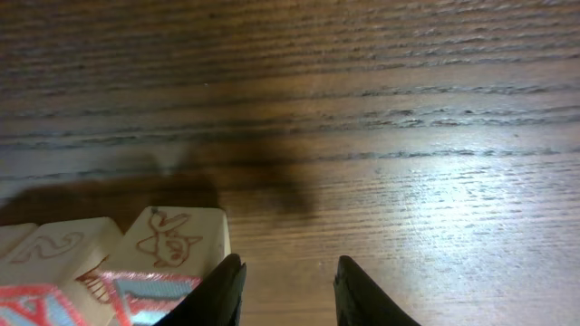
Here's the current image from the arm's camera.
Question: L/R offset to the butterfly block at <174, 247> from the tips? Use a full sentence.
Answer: Lining my fingers up with the butterfly block at <174, 247> takes a sideways move of 3.5 centimetres left.

